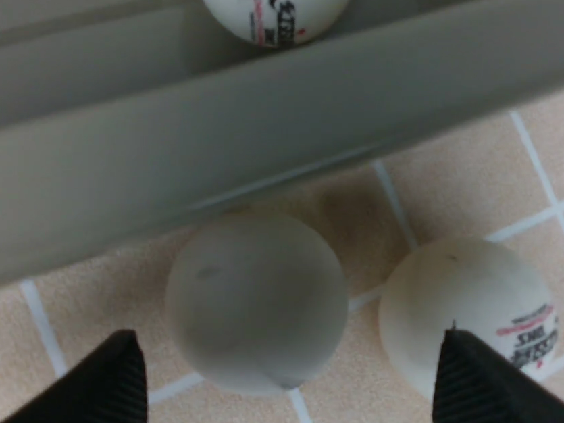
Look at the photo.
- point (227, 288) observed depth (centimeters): 11.9
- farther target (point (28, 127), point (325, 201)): point (325, 201)
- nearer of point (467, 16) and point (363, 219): point (467, 16)
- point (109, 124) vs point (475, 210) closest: point (109, 124)
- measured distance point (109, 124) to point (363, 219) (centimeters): 11.1
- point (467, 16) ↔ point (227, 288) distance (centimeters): 6.6
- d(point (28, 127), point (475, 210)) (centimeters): 14.1
